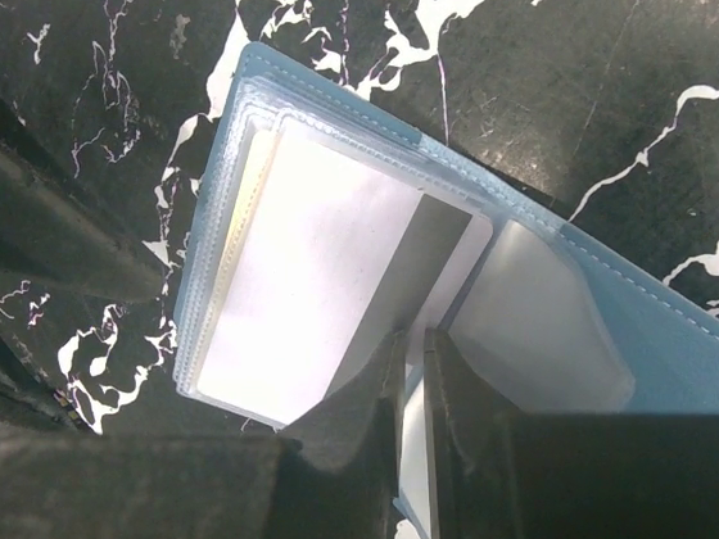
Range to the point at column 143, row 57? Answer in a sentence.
The picture puts the point at column 143, row 57 at a depth of 18.3 centimeters.

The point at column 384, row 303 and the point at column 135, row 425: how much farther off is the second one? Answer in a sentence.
Seen from the camera, the point at column 135, row 425 lies further off than the point at column 384, row 303 by about 10.2 centimeters.

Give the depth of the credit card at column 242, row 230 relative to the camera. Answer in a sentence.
In this image, the depth of the credit card at column 242, row 230 is roughly 14.8 centimeters.

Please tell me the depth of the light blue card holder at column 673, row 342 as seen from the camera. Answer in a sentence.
The picture puts the light blue card holder at column 673, row 342 at a depth of 12.4 centimeters.

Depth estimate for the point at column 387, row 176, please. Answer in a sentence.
Relative to the camera, the point at column 387, row 176 sits at a depth of 13.2 centimeters.

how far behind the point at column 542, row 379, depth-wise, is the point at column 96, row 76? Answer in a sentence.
Along the viewing axis, the point at column 96, row 76 lies beyond the point at column 542, row 379 by 6.2 centimeters.

